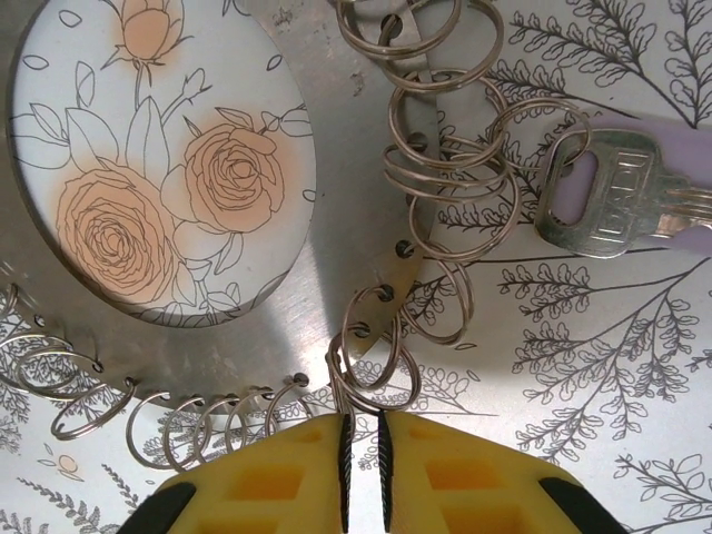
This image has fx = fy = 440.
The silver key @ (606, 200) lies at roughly 9 cm from the camera.
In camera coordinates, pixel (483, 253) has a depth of 10 cm.
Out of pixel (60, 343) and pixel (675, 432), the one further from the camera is pixel (60, 343).
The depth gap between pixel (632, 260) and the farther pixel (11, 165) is 3 cm.
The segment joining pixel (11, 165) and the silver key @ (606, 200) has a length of 15 cm.
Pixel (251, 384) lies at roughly 12 cm from the camera.
